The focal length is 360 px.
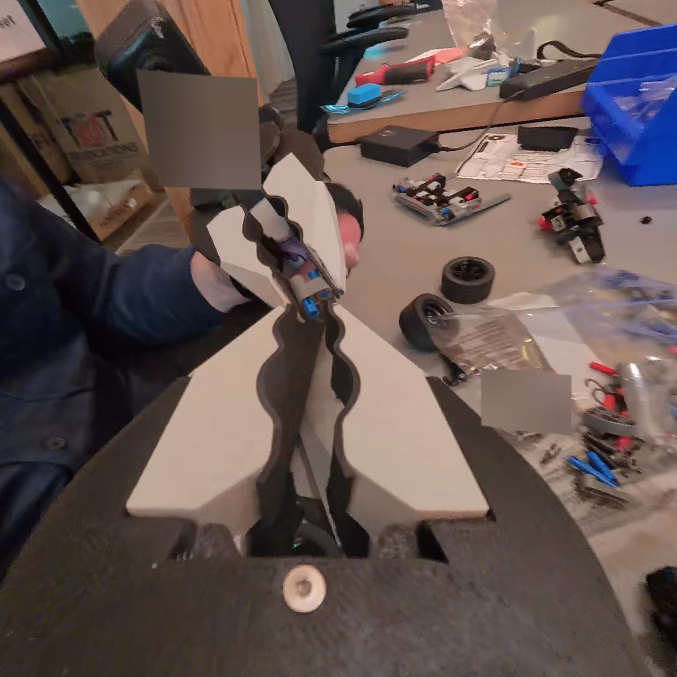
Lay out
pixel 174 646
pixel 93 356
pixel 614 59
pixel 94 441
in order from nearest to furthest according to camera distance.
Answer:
pixel 174 646 → pixel 94 441 → pixel 93 356 → pixel 614 59

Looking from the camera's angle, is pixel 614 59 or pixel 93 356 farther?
pixel 614 59

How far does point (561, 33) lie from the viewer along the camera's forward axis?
830mm

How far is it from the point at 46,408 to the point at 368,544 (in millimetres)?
268

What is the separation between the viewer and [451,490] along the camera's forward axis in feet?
0.23

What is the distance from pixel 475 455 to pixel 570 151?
57.7 cm

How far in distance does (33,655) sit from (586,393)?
0.29 metres

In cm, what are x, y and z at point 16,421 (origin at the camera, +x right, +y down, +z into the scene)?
(-24.4, 6.4, 24.8)

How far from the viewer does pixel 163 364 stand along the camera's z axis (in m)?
0.40

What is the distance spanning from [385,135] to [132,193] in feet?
7.19

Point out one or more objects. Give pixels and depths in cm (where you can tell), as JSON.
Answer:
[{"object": "part-built car chassis", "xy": [445, 201], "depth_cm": 44.0}, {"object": "sub-assembly", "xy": [574, 224], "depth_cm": 35.8}, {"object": "grey table", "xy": [505, 266], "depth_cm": 36.2}, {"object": "blue bin", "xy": [666, 100]}]

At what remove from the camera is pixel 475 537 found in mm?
61

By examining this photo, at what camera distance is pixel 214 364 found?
9.5cm

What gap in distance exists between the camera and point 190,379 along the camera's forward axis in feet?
0.29

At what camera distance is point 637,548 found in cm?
19.5

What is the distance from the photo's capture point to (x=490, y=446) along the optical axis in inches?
3.10

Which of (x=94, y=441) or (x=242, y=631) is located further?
(x=94, y=441)

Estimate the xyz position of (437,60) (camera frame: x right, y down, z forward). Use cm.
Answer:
(21.2, -61.5, 82.4)
